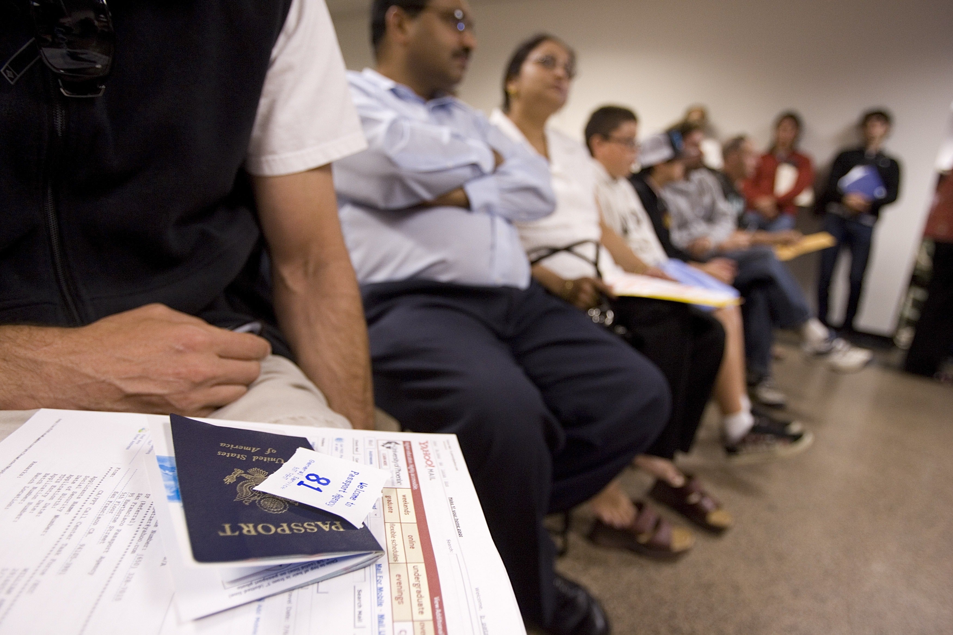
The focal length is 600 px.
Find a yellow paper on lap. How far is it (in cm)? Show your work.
Position in the image: (805, 246)
Endpoints: (775, 254), (833, 237)
Size in the image = √((833 − 775)² + (254 − 237)²) = 60 px
Real size ≈ 20.1 cm
Depth = focal length × real size / size in the image = 600 × 20.1 / 60 = 201.0 cm
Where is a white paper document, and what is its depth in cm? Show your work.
Position in the image: (669, 290)
Endpoints: (606, 281), (739, 302)
Size in the image = √((739 − 606)² + (302 − 281)²) = 135 px
Real size ≈ 25.7 cm
Depth = focal length × real size / size in the image = 600 × 25.7 / 135 = 114.2 cm
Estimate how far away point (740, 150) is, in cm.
286.8
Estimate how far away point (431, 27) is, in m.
1.045
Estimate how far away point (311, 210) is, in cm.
68.2
